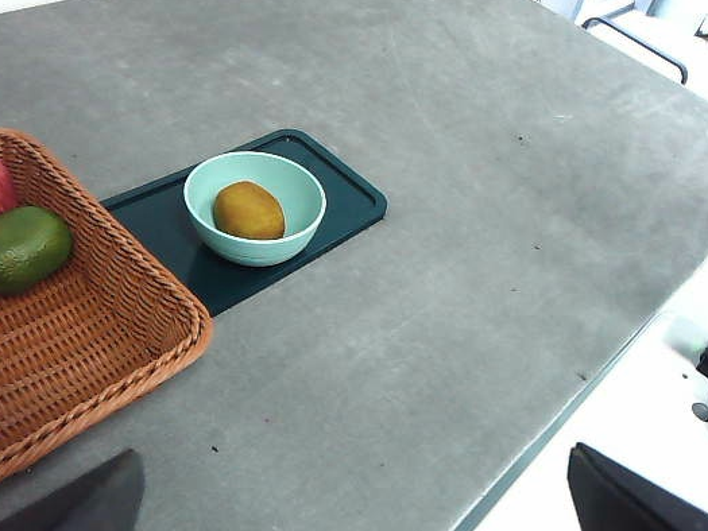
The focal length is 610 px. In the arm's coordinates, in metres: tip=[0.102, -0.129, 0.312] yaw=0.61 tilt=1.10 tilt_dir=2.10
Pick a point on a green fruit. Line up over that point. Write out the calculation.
Green fruit: at (15, 248)
Going straight down, the gripper lands: below the image
Offset right in the image ≈ -0.218 m
Offset up in the image ≈ 0.277 m
Image right, in the arm's axes = (cos(yaw), sin(yaw)) = (cos(0.61), sin(0.61)) = (0.820, 0.573)
Image up, in the arm's axes = (-sin(yaw), cos(yaw)) = (-0.573, 0.820)
Move = offset right · image right + offset up · image up = -0.218 · (0.820, 0.573) + 0.277 · (-0.573, 0.820) = (-0.337, 0.102) m
Goal = tip + move = (0.102, -0.129) + (-0.337, 0.102) = (-0.235, -0.027) m
Distance to move = √((-0.337)² + 0.102²) = 0.352 m
Lined up before moving (within 0.02 m)? 0.352 ≥ 0.02, so no
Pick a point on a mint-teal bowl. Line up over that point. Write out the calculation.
Mint-teal bowl: at (297, 237)
Going straight down, the gripper lands: below the image
Offset right in the image ≈ -0.016 m
Offset up in the image ≈ 0.338 m
Image right, in the arm's axes = (cos(yaw), sin(yaw)) = (cos(0.61), sin(0.61)) = (0.820, 0.573)
Image up, in the arm's axes = (-sin(yaw), cos(yaw)) = (-0.573, 0.820)
Move = offset right · image right + offset up · image up = -0.016 · (0.820, 0.573) + 0.338 · (-0.573, 0.820) = (-0.207, 0.268) m
Goal = tip + move = (0.102, -0.129) + (-0.207, 0.268) = (-0.105, 0.139) m
Distance to move = √((-0.207)² + 0.268²) = 0.339 m
Lined up before moving (within 0.02 m)? 0.339 ≥ 0.02, so no
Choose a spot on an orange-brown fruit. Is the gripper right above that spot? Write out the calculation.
Orange-brown fruit: at (248, 209)
Going straight down, the gripper lands: below the image
Offset right in the image ≈ -0.061 m
Offset up in the image ≈ 0.362 m
Image right, in the arm's axes = (cos(yaw), sin(yaw)) = (cos(0.61), sin(0.61)) = (0.820, 0.573)
Image up, in the arm's axes = (-sin(yaw), cos(yaw)) = (-0.573, 0.820)
Move = offset right · image right + offset up · image up = -0.061 · (0.820, 0.573) + 0.362 · (-0.573, 0.820) = (-0.257, 0.262) m
Goal = tip + move = (0.102, -0.129) + (-0.257, 0.262) = (-0.155, 0.133) m
Distance to move = √((-0.257)² + 0.262²) = 0.367 m
Lined up (within 0.02 m)? 0.367 ≥ 0.02, so no
